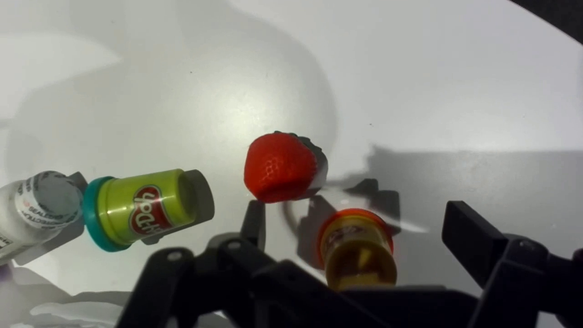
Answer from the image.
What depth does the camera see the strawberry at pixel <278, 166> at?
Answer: The distance between the lens and the strawberry at pixel <278, 166> is 19.2 centimetres.
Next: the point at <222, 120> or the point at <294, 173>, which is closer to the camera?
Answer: Of the point at <222, 120> and the point at <294, 173>, the one in front from the camera's view is the point at <294, 173>.
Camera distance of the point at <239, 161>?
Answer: The distance from the camera to the point at <239, 161> is 24.0 centimetres.
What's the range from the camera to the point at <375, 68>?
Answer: Looking through the camera, the point at <375, 68> is about 22.3 centimetres away.
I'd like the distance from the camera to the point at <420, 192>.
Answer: The range from the camera to the point at <420, 192> is 22.6 centimetres.
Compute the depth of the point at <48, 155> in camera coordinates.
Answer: From the viewpoint of this photo, the point at <48, 155> is 25.7 centimetres away.
